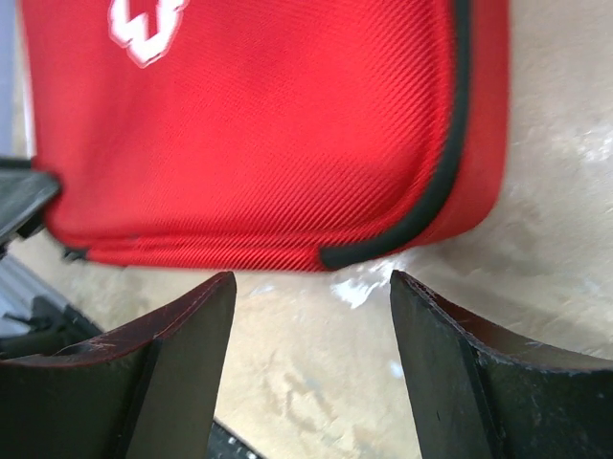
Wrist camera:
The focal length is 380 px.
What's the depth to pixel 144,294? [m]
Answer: 0.338 meters
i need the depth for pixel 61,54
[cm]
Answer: 20.9 centimeters
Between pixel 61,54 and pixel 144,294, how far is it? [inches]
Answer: 8.0 inches
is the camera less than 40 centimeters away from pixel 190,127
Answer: yes
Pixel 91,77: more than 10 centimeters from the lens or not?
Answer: yes
